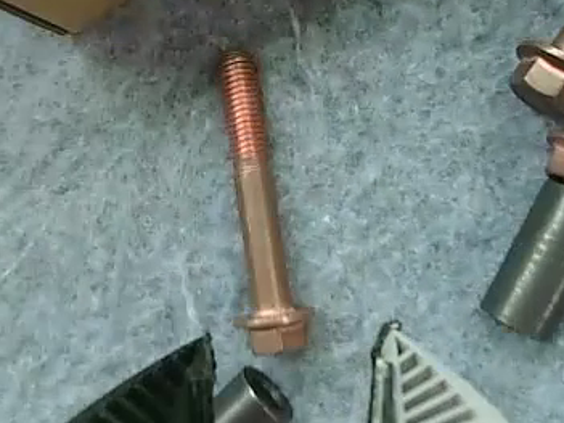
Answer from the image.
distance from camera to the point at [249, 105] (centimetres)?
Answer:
It's 18.3 centimetres away.
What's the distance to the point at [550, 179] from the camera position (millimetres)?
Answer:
About 168 millimetres from the camera.
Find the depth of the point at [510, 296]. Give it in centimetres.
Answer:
I'd say 16.6 centimetres.
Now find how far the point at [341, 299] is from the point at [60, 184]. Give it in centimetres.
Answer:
approx 8.3 centimetres
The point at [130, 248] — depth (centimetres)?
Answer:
Looks like 19.4 centimetres.
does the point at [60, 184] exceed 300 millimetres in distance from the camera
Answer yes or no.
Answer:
no
